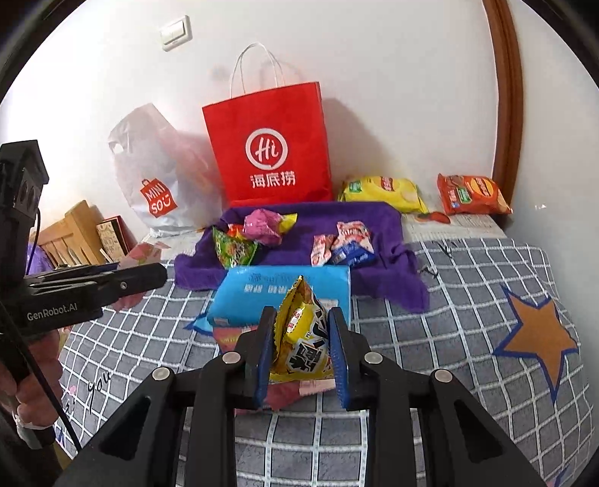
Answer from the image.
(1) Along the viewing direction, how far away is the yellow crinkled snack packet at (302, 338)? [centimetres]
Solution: 10.1 centimetres
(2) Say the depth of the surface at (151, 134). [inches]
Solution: 14.7 inches
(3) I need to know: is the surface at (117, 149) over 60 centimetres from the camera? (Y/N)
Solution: N
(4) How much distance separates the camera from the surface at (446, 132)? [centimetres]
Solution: 43.5 centimetres
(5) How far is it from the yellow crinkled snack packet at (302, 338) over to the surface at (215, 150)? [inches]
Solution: 17.6 inches
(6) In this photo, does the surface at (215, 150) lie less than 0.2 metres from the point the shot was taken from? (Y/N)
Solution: N
